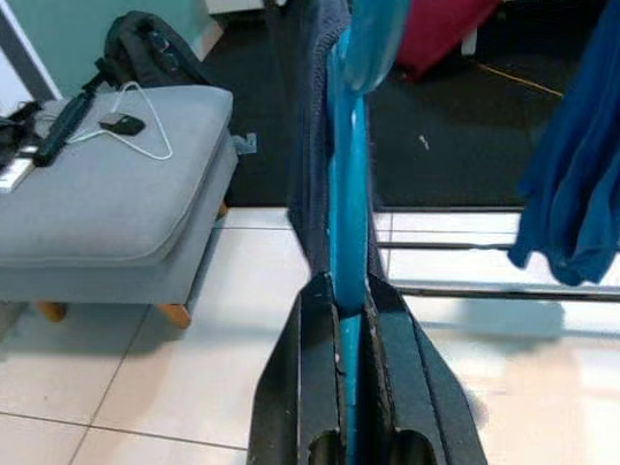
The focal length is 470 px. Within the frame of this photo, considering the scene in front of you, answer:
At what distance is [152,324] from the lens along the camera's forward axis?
1013 millimetres

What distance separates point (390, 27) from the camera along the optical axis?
0.063m

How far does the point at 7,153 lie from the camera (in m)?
0.896

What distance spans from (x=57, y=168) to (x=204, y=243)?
0.321m

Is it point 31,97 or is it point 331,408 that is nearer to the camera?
point 331,408

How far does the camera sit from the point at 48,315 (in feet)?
3.441

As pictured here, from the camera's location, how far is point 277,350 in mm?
81

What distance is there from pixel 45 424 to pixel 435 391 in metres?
1.028

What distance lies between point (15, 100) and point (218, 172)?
553mm

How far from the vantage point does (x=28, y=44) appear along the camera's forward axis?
1138 millimetres

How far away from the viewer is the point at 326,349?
7.6 cm

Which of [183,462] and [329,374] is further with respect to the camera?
[183,462]

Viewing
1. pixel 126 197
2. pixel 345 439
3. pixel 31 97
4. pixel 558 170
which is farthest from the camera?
pixel 31 97

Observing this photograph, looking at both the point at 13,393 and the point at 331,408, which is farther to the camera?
the point at 13,393

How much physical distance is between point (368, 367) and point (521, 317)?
2.888 feet

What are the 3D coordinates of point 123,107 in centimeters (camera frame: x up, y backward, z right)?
(26.8, -98.0, -39.8)

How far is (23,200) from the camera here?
79.9cm

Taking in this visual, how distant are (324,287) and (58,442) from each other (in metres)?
0.972

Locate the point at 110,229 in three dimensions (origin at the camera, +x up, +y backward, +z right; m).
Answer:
(0.005, -0.745, -0.323)

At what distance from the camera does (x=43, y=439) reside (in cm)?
86.5

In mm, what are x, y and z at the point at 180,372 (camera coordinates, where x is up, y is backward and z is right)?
(-276, -920, -256)

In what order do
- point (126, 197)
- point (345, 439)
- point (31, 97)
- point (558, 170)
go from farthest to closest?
1. point (31, 97)
2. point (126, 197)
3. point (558, 170)
4. point (345, 439)

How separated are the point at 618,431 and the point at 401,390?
820mm
